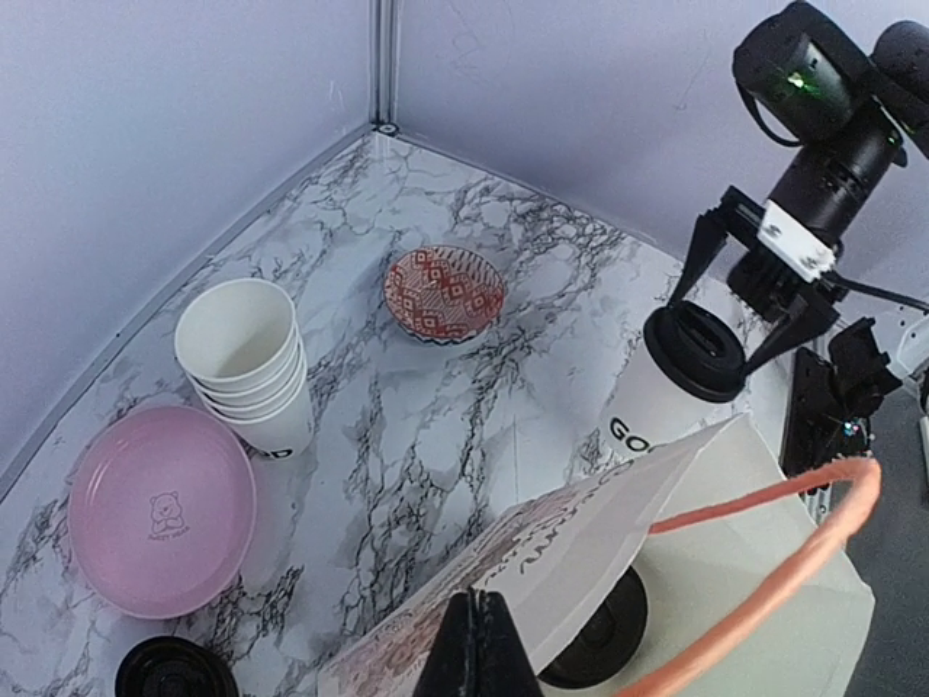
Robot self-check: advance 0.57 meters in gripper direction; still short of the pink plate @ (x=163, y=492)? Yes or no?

no

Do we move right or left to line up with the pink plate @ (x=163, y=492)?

left

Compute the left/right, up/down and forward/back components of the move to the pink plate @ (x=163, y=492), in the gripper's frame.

left: 0.288 meters, then down: 0.183 meters, then forward: 0.230 meters

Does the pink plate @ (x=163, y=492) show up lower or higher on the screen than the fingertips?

higher

